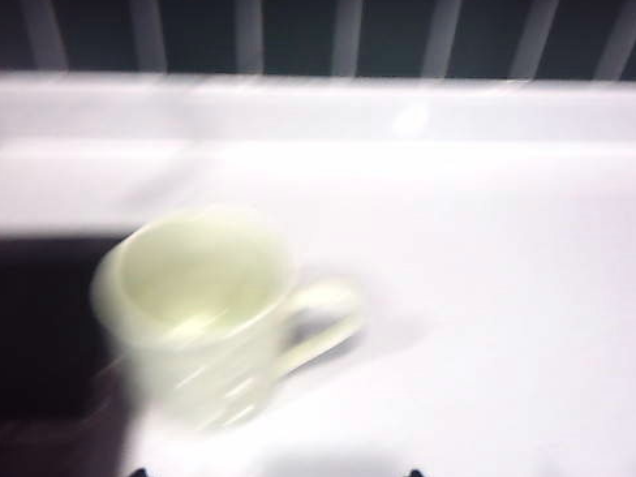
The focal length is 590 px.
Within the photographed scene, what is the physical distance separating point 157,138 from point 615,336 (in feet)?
1.27

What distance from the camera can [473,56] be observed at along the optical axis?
19.60 inches

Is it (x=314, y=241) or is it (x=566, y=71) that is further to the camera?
(x=566, y=71)

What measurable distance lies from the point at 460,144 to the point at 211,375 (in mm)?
347

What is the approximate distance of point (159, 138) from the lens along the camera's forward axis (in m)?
0.51

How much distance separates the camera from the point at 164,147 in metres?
0.52

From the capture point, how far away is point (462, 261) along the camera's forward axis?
0.44m

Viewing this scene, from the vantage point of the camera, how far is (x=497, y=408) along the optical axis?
1.142 feet

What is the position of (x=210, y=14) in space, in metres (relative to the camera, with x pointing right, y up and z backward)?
(-0.081, 0.169, -0.461)

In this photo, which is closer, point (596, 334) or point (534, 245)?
point (596, 334)

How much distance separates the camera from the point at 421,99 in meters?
0.51

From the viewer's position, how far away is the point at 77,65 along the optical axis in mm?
481

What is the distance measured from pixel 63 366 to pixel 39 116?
23.3 centimetres

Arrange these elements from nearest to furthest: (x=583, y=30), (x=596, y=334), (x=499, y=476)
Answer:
(x=499, y=476)
(x=596, y=334)
(x=583, y=30)

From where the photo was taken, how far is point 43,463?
309 millimetres

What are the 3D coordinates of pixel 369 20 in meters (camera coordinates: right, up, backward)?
(0.040, 0.170, -0.471)

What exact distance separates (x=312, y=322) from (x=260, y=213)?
0.384ft

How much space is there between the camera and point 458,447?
328mm

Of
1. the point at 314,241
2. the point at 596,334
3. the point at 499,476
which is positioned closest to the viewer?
the point at 499,476

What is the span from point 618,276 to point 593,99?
17.4 centimetres

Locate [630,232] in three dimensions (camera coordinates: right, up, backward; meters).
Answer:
(0.252, 0.005, -0.473)

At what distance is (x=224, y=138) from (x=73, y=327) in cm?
21.2

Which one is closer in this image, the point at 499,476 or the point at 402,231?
the point at 499,476
